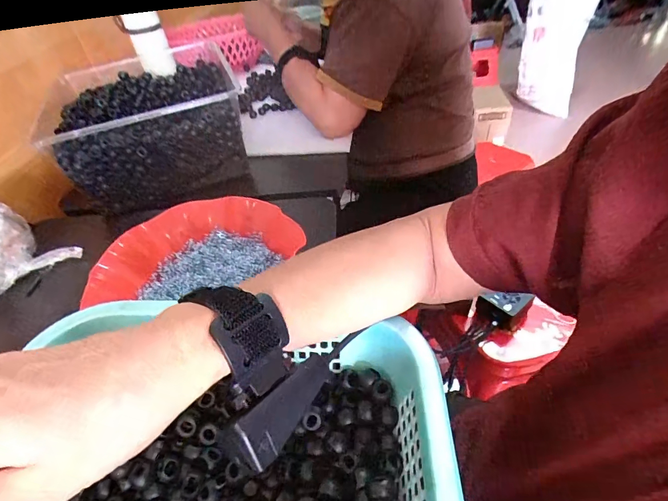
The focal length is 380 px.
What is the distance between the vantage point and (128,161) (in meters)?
0.558

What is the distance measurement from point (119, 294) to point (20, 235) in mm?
228

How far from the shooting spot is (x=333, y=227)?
0.594m

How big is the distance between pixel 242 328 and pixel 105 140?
1.569ft

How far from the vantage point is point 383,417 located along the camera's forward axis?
0.285 m

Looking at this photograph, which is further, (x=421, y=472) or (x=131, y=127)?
(x=131, y=127)

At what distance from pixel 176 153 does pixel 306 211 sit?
0.215 metres

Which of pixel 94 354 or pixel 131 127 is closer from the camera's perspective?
pixel 94 354

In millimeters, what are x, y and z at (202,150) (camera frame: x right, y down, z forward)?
(-204, -154, 591)

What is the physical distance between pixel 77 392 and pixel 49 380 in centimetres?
1.2

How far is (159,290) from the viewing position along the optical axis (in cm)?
43.6

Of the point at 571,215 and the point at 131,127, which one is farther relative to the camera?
the point at 131,127

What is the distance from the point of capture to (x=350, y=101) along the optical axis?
2.106 ft

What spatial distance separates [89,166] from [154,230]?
17.7 cm

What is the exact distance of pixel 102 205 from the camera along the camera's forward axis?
58.3 centimetres

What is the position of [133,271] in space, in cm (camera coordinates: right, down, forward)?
(-23.2, 2.5, 44.3)

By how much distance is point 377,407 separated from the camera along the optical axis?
11.44 inches

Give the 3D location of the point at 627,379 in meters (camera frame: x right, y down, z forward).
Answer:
(0.161, 0.071, 0.209)

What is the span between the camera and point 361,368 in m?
0.313

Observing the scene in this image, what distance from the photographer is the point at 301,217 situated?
1.945ft

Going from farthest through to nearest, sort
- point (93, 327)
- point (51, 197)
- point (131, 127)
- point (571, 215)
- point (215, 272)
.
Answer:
point (51, 197), point (131, 127), point (215, 272), point (93, 327), point (571, 215)

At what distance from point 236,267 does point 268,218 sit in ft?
0.263

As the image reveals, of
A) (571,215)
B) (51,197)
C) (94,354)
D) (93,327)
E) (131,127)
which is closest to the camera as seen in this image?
(94,354)
